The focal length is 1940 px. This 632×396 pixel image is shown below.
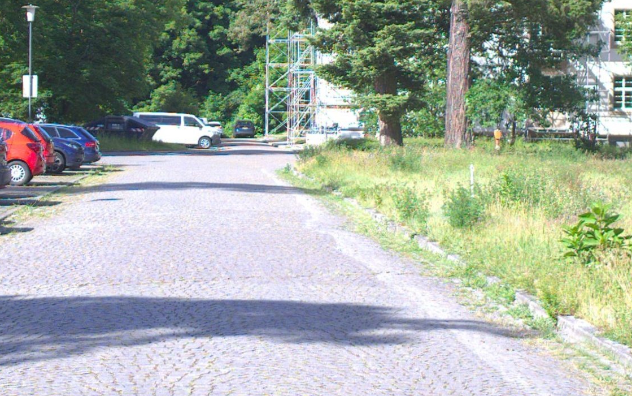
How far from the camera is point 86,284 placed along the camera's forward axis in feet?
58.1

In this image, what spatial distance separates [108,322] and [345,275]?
17.6ft

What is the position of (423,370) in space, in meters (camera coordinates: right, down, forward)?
(0.65, 1.05, 11.91)

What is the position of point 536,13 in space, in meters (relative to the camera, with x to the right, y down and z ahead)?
(7.34, -6.11, 64.75)

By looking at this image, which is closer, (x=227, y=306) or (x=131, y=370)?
(x=131, y=370)

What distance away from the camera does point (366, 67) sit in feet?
223

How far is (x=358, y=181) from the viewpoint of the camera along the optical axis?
44.0 metres

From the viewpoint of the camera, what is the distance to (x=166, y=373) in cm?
1138

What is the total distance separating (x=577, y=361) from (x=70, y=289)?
5.72 metres

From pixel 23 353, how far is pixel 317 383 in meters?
2.23

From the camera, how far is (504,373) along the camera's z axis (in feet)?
39.5

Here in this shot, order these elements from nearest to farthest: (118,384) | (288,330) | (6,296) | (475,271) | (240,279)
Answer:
(118,384) → (288,330) → (6,296) → (240,279) → (475,271)

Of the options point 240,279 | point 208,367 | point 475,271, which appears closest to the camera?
point 208,367

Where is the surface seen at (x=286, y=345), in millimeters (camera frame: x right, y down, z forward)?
(-198, 969, 12867)

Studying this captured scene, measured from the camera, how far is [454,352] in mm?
12907

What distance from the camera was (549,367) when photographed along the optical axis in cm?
1249

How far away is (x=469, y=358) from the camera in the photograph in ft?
41.5

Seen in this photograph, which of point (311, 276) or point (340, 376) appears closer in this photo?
point (340, 376)

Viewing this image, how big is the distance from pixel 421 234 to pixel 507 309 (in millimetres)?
10368

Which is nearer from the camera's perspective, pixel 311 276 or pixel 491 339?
pixel 491 339

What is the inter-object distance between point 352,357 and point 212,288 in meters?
4.90

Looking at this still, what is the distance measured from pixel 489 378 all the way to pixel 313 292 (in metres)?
5.67

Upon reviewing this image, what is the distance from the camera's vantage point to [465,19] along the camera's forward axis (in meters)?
72.8
